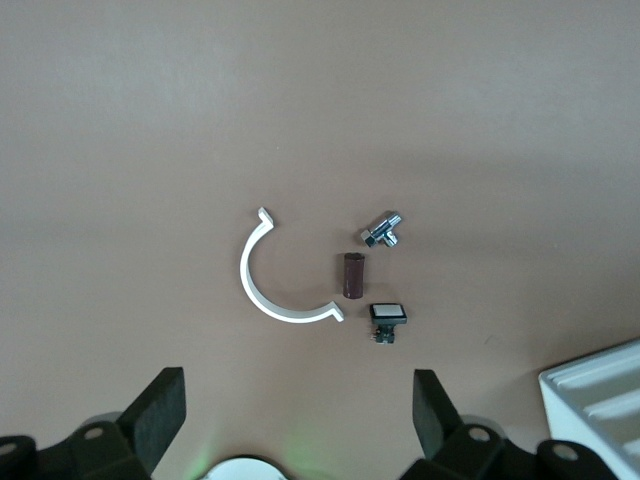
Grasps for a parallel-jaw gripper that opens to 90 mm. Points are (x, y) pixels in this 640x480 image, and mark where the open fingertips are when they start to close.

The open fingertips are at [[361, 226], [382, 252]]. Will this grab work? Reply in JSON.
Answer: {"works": true}

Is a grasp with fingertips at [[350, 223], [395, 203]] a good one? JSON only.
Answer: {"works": false, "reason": "misses"}

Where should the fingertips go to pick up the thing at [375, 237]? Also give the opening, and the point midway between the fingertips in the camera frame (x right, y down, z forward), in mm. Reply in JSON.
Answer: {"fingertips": [[373, 215], [394, 248]], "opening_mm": 59, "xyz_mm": [86, -16, 546]}

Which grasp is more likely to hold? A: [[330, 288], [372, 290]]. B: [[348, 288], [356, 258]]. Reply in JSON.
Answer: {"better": "A", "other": "too_narrow"}

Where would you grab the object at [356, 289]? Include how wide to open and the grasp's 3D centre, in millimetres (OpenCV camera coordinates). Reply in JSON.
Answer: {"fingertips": [[335, 273], [368, 273]], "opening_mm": 47, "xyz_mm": [42, 42, 561]}

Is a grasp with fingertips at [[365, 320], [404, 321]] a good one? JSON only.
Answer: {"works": true}

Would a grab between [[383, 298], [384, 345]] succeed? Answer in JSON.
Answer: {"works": true}

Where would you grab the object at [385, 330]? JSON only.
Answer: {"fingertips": [[360, 319], [412, 314]]}

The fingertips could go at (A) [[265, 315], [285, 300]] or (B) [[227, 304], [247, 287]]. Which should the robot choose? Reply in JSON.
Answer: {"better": "A", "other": "finger_hits_object"}

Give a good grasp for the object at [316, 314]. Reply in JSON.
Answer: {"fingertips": [[248, 299], [265, 288]]}

